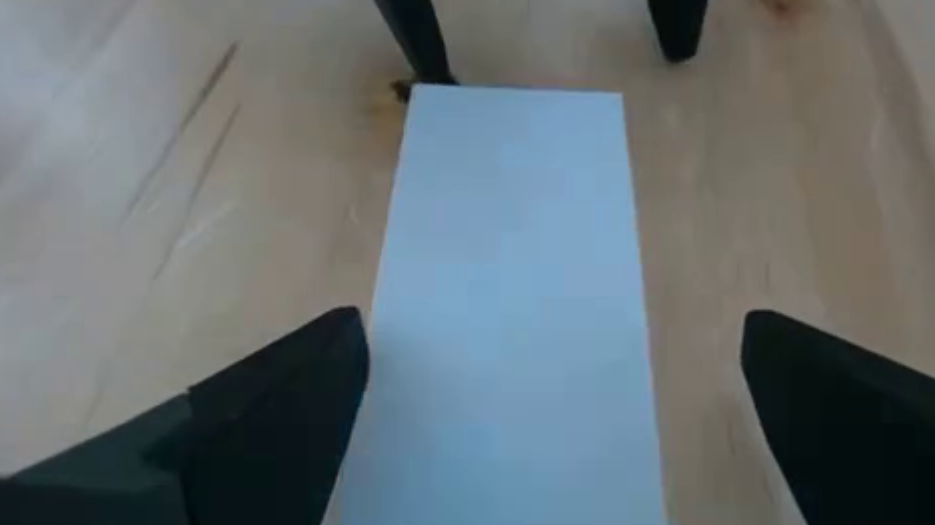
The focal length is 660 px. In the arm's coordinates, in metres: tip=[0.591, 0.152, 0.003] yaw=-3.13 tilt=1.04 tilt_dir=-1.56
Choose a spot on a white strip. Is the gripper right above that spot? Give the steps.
White strip: at (496, 506)
Going straight down, the gripper lands at: (557, 380)
Error right in the picture ≈ -0.011 m
Error up in the picture ≈ -0.022 m
Picture right, in the arm's axes = (cos(yaw), sin(yaw)) = (cos(-3.13), sin(-3.13)) = (-1.000, -0.012)
Picture up, in the arm's axes = (-sin(yaw), cos(yaw)) = (0.012, -1.000)
Move = error right × picture right + error up × picture up = -0.011 × (-1.000, -0.012) + (-0.022) × (0.012, -1.000) = (0.011, 0.022) m
Target = tip + move = (0.591, 0.152) + (0.011, 0.022) = (0.602, 0.174) m
Distance to move = √(0.011² + 0.022²) = 0.025 m
Lined up (within 0.02 m)? 0.025 ≥ 0.02, so no
